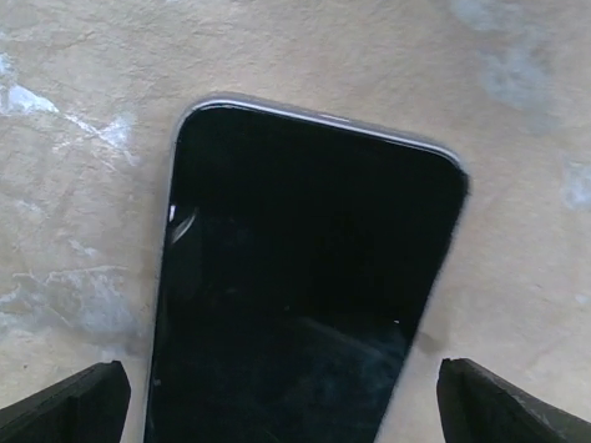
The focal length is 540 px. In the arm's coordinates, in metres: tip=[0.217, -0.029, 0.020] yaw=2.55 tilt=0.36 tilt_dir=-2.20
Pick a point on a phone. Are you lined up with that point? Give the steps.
Phone: at (317, 201)
Spot straight below the gripper: (284, 367)
Error right in the image ≈ 0.010 m
Error up in the image ≈ 0.049 m
Image right, in the arm's axes = (cos(yaw), sin(yaw)) = (cos(2.55), sin(2.55)) = (-0.830, 0.558)
Image up, in the arm's axes = (-sin(yaw), cos(yaw)) = (-0.558, -0.830)
Move = error right × image right + error up × image up = 0.010 × (-0.830, 0.558) + 0.049 × (-0.558, -0.830) = (-0.036, -0.035) m
New position = tip + move = (0.217, -0.029) + (-0.036, -0.035) = (0.181, -0.064) m
Length of the move = √((-0.036)² + (-0.035)²) = 0.050 m
Lined up (within 0.02 m)? 0.050 ≥ 0.02, so no
